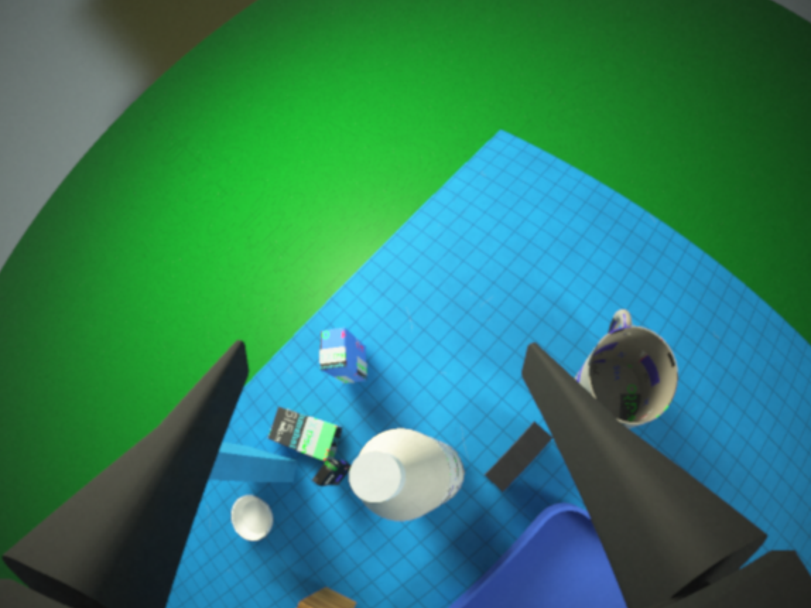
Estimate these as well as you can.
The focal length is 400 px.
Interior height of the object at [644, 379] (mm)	93 millimetres
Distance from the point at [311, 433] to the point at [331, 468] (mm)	62 millimetres
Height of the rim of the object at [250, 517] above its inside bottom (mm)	12 millimetres
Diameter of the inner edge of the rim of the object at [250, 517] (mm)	50 millimetres
